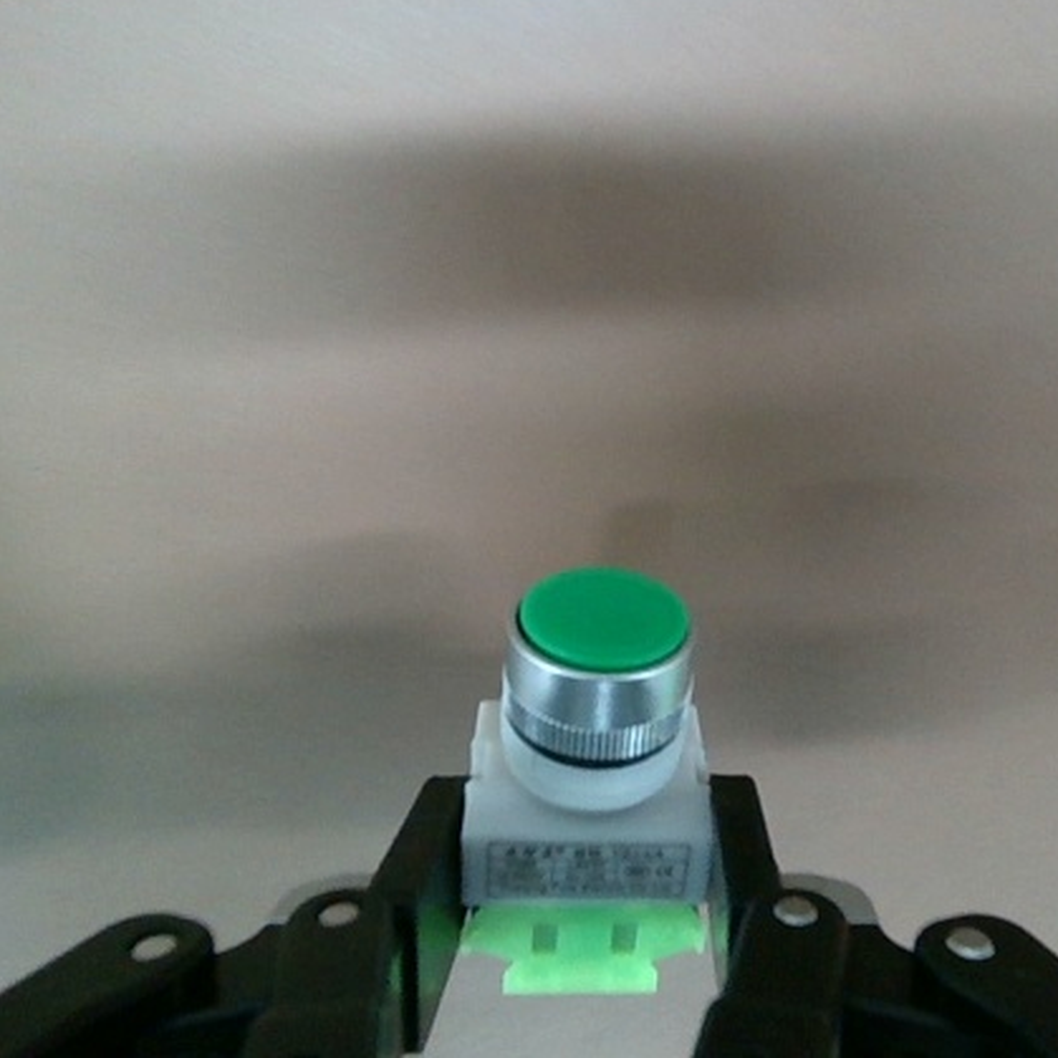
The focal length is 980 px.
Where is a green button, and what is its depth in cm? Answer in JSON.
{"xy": [604, 622], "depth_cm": 14.0}
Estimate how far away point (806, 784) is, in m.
0.221
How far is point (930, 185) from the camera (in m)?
0.171
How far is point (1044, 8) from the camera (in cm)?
16.2
